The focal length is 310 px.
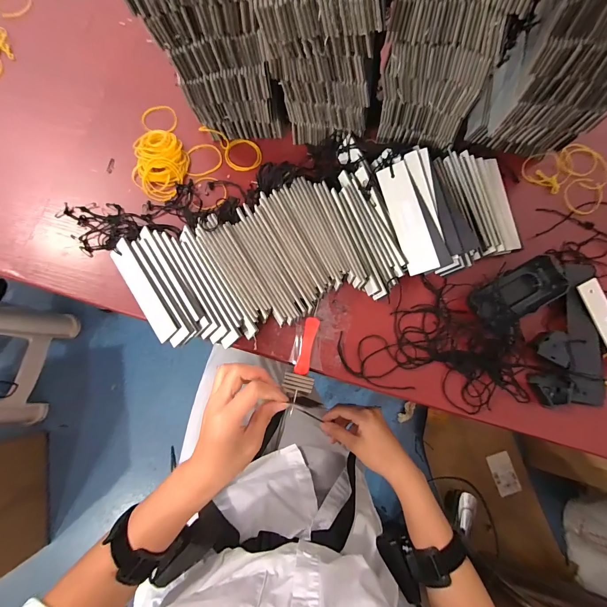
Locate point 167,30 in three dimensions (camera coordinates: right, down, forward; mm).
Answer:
(-115, -231, 261)

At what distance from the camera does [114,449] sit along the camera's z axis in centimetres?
104.3

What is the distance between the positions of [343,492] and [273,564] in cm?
18.5

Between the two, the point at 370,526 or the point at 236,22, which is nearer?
the point at 236,22

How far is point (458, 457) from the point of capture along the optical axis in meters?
1.037

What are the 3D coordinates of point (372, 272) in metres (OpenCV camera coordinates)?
(0.076, -0.034, 0.338)

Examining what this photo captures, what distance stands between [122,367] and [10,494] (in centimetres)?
43.3

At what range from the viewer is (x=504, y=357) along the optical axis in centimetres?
34.3

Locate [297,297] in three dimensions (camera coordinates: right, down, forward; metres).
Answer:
(-0.006, -0.006, 0.331)

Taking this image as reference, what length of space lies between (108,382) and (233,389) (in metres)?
1.005

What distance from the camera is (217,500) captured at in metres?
0.444

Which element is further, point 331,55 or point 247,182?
point 247,182

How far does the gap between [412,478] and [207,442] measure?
0.254m

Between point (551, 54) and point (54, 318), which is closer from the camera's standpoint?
point (551, 54)

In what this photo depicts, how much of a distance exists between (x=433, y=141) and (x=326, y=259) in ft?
0.667

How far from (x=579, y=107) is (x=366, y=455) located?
45.2cm

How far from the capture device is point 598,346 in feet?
1.122

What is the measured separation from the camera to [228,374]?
31.3 cm

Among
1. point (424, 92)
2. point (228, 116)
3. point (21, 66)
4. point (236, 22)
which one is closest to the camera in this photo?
point (236, 22)

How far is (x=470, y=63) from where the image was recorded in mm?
281

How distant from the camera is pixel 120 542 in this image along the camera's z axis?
0.300 meters

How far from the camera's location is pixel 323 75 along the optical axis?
30.9 centimetres

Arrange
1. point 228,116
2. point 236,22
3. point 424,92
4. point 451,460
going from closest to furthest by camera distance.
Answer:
point 236,22, point 424,92, point 228,116, point 451,460
